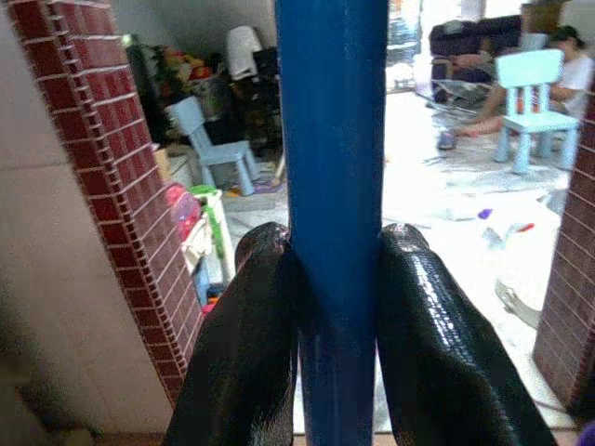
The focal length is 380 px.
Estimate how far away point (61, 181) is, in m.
0.675
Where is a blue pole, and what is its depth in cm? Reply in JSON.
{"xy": [331, 39], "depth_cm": 6.5}
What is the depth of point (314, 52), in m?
0.066
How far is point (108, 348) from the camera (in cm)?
85.2
